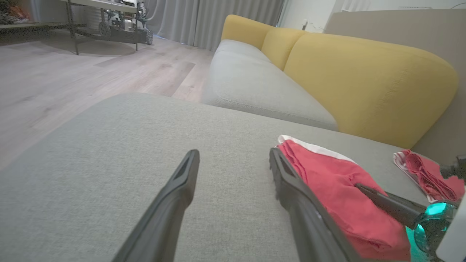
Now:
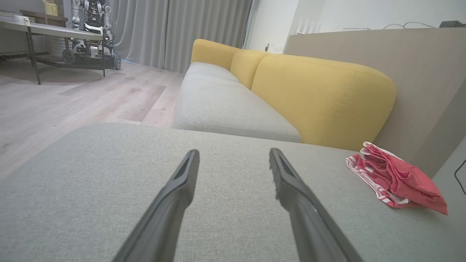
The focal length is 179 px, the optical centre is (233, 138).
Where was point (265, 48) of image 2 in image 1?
[303, 27]
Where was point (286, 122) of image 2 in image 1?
[322, 108]
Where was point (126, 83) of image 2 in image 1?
[157, 58]
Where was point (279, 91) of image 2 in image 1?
[315, 74]
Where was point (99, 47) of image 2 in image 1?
[132, 20]
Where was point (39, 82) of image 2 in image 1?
[77, 52]
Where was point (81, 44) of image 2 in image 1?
[115, 17]
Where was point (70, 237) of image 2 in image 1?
[103, 203]
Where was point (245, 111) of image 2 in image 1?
[279, 92]
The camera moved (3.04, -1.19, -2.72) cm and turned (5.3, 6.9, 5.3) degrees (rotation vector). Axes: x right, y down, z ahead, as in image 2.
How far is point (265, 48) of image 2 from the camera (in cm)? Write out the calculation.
Same point in image 1: (303, 27)
Lens distortion: small
Corrected for the turn = (303, 27) rotated by (-5.3, -6.9, -5.3) degrees = (268, 48)
Parallax in x = 268 - 265 = 3 px, too small to triangulate
Estimated depth ≈ 234.8 cm
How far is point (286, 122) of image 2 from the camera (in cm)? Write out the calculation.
Same point in image 1: (322, 108)
Lens distortion: small
Corrected for the turn = (322, 108) rotated by (-5.3, -6.9, -5.3) degrees = (293, 119)
Parallax in x = 293 - 286 = 7 px, too small to triangulate
Estimated depth ≈ 89.9 cm
